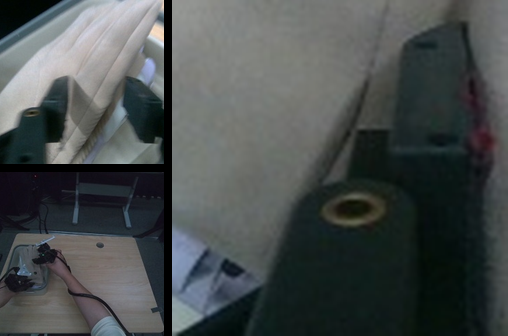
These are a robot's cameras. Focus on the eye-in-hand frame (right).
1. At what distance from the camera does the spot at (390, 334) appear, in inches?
Roughly 2.3 in.
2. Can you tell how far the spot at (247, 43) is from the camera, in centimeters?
Roughly 10.5 cm.
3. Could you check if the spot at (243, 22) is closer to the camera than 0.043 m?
No.
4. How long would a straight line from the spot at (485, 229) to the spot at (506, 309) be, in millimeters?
Roughly 9 mm.
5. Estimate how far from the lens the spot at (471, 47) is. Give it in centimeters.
Roughly 9.6 cm.
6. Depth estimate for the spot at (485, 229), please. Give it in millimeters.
Roughly 84 mm.
